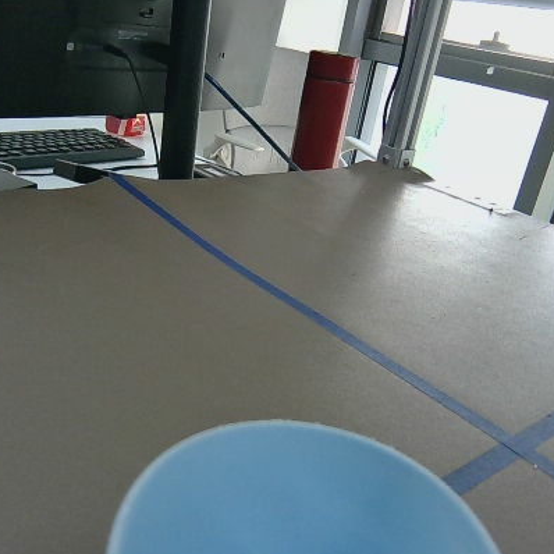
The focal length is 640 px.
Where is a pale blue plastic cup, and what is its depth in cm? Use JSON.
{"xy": [270, 514], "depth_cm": 18.9}
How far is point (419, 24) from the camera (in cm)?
72.6
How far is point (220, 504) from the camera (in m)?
0.184
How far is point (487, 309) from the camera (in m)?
0.455
